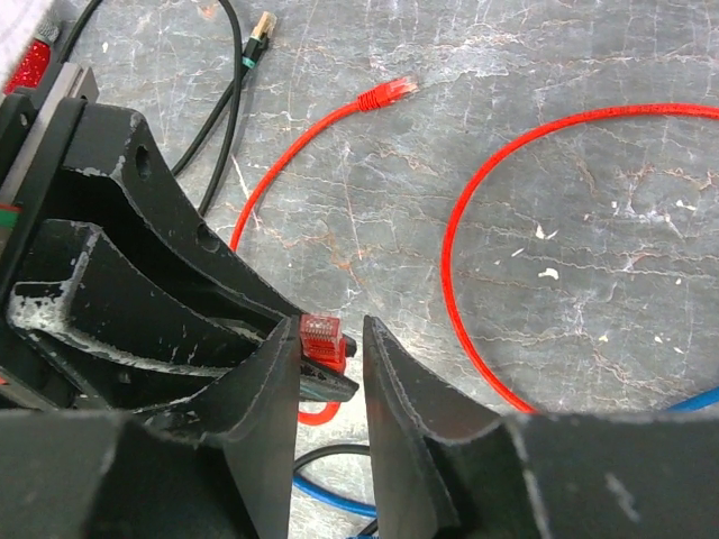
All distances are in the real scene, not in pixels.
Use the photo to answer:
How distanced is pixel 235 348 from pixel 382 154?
23.3 cm

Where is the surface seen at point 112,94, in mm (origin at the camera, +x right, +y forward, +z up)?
(-234, 448, 166)

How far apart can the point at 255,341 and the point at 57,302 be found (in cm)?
6.9

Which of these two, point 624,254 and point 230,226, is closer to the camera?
point 624,254

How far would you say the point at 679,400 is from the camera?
26.5cm

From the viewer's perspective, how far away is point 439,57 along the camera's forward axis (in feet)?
1.082

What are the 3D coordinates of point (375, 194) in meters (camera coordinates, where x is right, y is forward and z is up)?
(0.011, 0.339, 0.052)

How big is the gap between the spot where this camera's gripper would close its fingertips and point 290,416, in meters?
0.044

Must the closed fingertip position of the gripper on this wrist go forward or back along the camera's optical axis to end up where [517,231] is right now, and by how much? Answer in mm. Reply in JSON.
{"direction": "forward", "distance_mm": 153}

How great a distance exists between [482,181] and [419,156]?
4.6cm

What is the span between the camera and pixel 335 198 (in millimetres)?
351

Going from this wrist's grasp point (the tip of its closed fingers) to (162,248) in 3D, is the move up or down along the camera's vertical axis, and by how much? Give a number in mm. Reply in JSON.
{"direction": "up", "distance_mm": 23}

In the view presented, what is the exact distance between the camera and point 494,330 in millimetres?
303

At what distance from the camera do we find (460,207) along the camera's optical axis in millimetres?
301

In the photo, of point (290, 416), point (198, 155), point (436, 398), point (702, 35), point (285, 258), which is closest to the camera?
point (436, 398)

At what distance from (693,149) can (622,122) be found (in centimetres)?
3.9

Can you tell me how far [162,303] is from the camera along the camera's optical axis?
0.376 feet

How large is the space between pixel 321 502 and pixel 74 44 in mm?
490

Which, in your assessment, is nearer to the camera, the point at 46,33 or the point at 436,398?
the point at 436,398

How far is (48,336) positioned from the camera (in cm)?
9.0

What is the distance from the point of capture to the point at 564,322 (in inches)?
11.36

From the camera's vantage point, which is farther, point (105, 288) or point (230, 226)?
point (230, 226)

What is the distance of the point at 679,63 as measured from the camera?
278mm

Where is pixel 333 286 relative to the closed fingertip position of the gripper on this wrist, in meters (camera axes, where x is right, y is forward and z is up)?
(-0.011, 0.197, 0.005)

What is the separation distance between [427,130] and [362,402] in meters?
0.189

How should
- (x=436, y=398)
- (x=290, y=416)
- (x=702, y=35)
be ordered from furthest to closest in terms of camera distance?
(x=702, y=35), (x=290, y=416), (x=436, y=398)

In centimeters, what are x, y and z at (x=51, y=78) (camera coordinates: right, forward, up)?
(-7.5, 11.4, 4.7)
